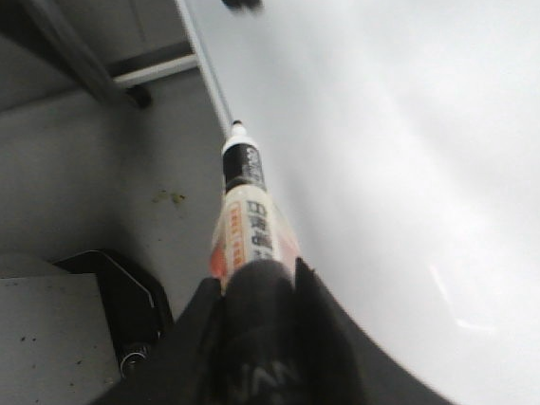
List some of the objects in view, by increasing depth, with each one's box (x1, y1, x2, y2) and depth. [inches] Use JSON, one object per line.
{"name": "black plastic part", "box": [55, 249, 173, 362], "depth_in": 36.3}
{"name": "black plastic part", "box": [125, 85, 153, 109], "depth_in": 47.8}

